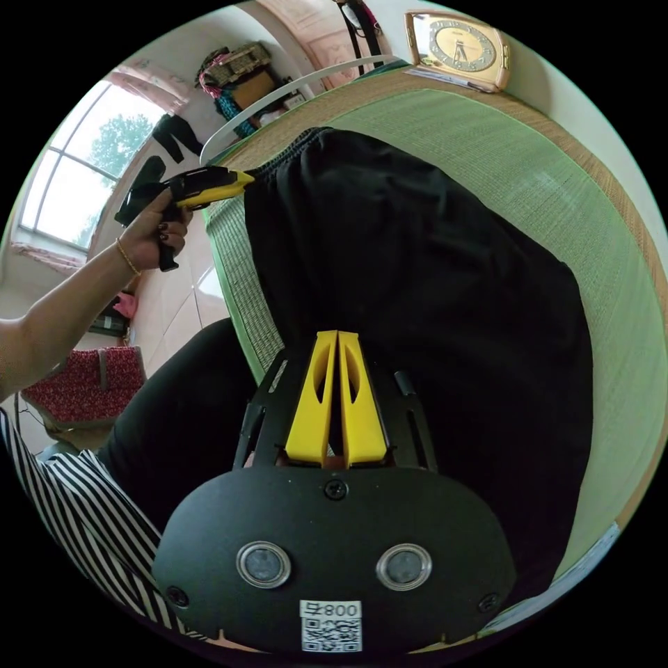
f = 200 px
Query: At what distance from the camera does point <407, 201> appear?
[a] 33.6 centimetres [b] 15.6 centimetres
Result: b
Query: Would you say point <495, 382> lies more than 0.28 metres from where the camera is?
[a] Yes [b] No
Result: b
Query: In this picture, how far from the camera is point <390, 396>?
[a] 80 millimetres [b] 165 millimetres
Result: a
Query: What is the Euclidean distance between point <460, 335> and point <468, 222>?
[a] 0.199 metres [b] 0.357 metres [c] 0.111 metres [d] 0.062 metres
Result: c
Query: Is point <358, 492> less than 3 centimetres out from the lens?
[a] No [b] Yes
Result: a
